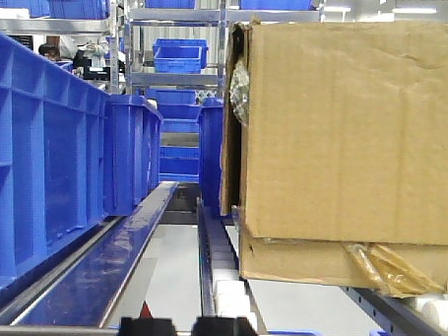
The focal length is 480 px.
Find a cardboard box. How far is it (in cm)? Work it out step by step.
Pixel: (370, 129)
Edge pixels: (358, 23), (358, 287)
Size in the image = 287 - 23 = 264 px
Physical size: about 19.3 cm
Distance from the camera = focal length * physical size / size in the image = 480 * 19.3 / 264 = 35.1 cm
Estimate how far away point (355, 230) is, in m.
0.36
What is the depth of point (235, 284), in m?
0.38
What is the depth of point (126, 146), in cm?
68.5
